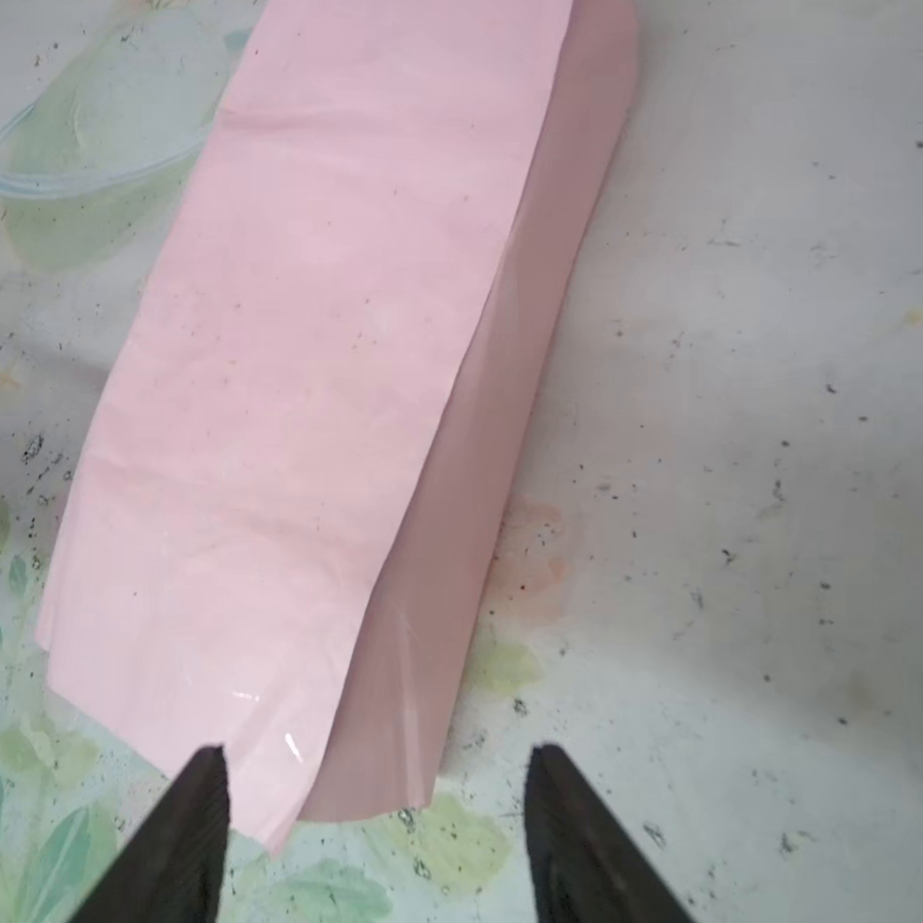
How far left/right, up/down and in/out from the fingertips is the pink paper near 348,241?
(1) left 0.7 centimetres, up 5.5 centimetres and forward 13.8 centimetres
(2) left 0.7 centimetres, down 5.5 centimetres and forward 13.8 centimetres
1
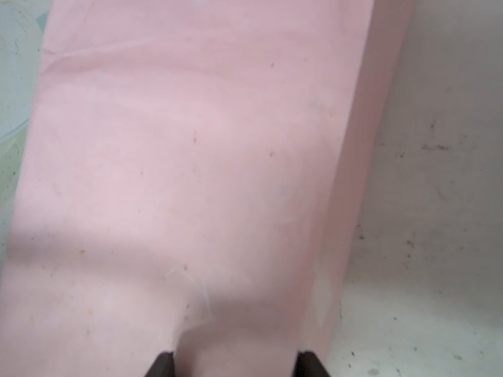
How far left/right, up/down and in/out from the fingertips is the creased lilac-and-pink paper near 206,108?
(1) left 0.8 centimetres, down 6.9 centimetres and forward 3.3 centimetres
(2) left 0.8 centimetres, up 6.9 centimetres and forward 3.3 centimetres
2
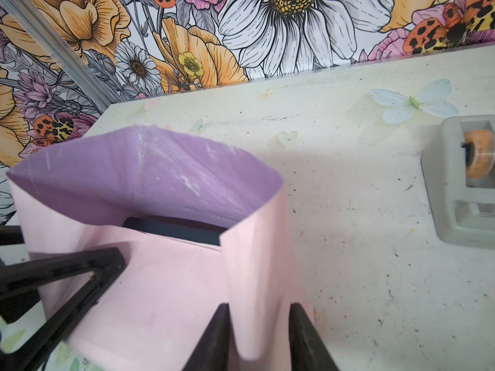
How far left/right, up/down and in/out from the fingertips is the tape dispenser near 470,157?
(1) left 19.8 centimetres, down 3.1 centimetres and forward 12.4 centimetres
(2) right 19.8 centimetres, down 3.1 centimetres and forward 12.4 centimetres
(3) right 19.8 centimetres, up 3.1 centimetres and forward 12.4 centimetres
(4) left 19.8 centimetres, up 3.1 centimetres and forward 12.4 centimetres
3
